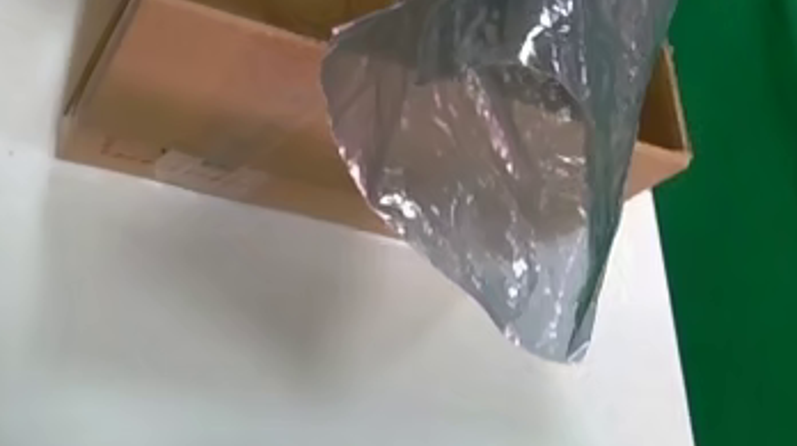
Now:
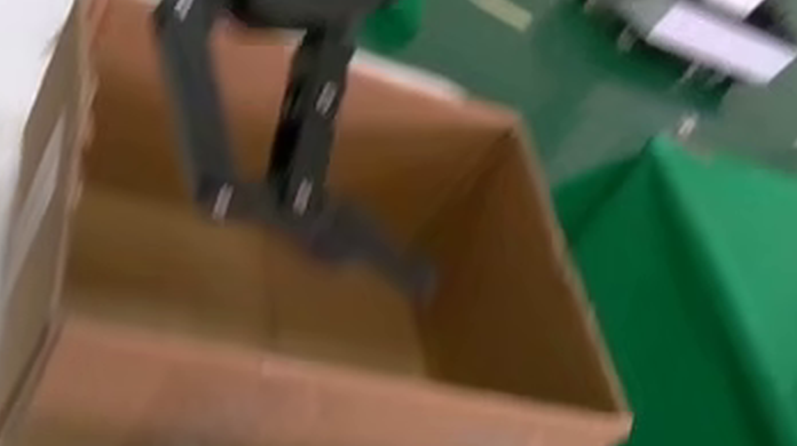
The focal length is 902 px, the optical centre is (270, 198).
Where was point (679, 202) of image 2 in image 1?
out of view
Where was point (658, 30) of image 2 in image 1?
out of view
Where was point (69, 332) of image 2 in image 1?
out of view
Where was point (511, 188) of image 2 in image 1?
out of view
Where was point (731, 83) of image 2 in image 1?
out of view
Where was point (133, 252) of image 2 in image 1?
out of view
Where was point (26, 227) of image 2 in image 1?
out of view
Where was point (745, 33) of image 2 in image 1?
out of view
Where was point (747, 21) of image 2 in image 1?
out of view
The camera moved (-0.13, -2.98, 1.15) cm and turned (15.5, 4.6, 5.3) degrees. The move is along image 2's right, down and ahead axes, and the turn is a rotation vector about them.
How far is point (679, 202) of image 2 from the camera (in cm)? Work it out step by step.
In image 1: out of view, so can't triangulate
Estimated depth ≈ 105.7 cm
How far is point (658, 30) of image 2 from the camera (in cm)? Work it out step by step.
In image 1: out of view, so can't triangulate
Estimated depth ≈ 291.2 cm
